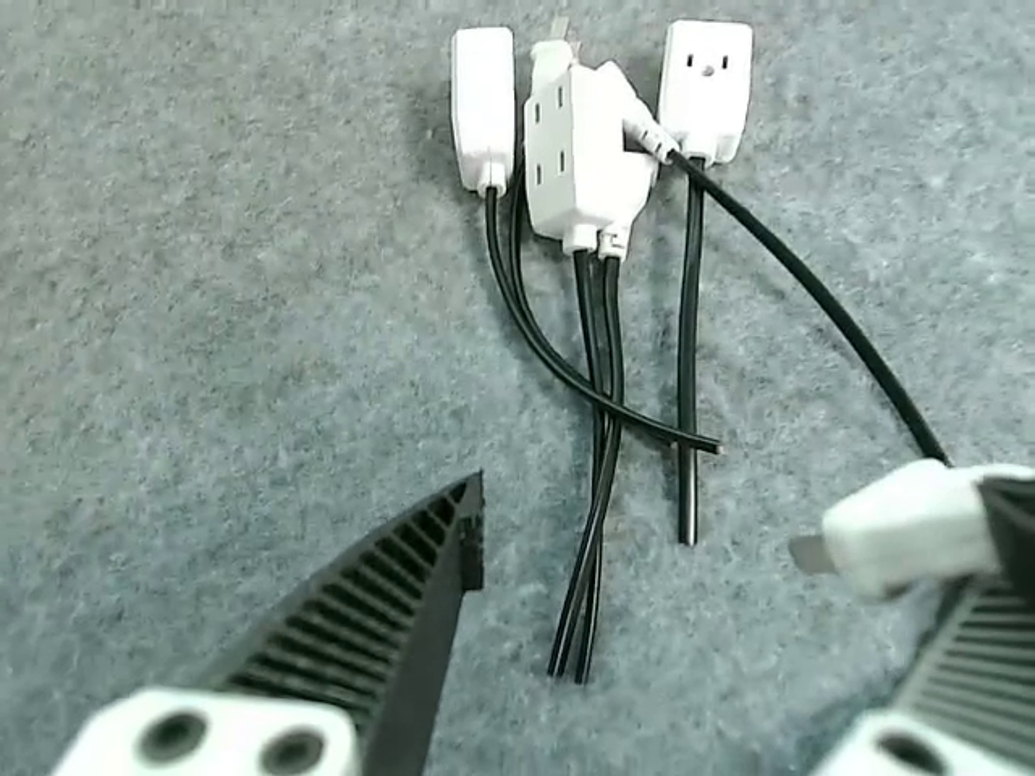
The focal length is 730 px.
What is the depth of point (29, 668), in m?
0.20
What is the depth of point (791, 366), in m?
0.22
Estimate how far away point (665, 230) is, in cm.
24.6
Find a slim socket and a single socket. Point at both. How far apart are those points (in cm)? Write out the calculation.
Slim socket: at (482, 101), depth ≈ 23.8 cm
Single socket: at (707, 84), depth ≈ 24.6 cm
Offset in the image plane ≈ 7.6 cm
Depth offset = 24.6 − 23.8 = 0.8 cm
Straight-line distance = √(offset in the image plane² + depth offset²) = √(7.6² + 0.8²) = 7.6 cm
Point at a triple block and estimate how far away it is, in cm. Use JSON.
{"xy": [581, 149], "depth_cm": 22.2}
